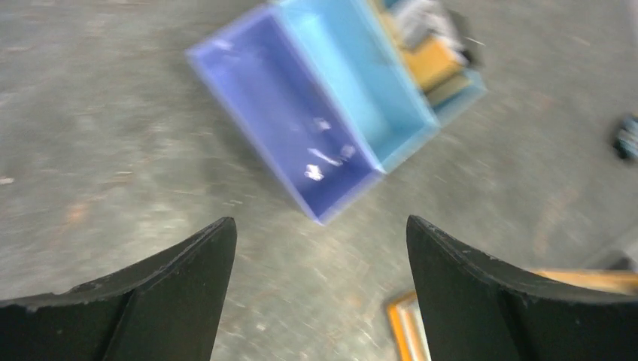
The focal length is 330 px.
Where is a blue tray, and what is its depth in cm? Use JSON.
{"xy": [247, 63], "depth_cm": 31.4}
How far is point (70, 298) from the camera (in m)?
0.061
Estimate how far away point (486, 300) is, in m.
0.075
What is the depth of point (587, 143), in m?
0.492
